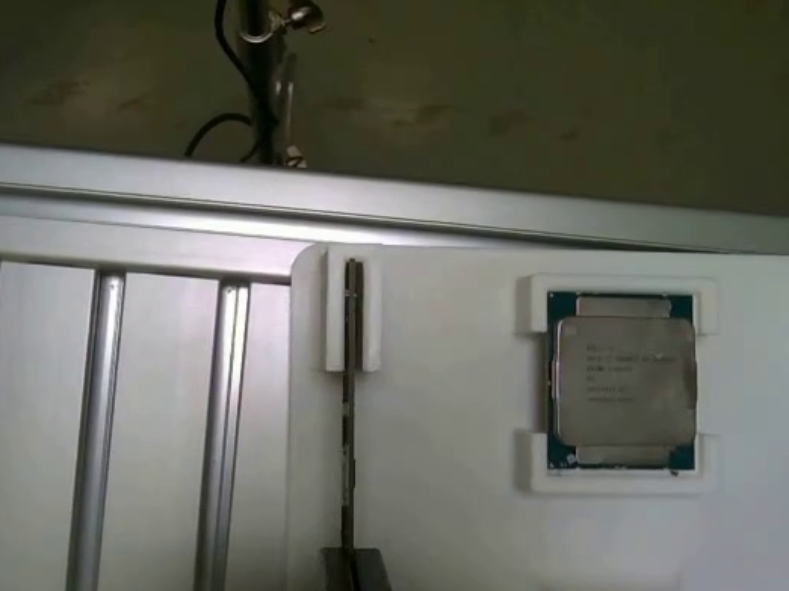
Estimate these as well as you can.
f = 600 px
Operator: Find the true width of the processor chip at x=621, y=348. Roughly is fine. Tell me briefly.
Robot: Best guess: 0.04 m.
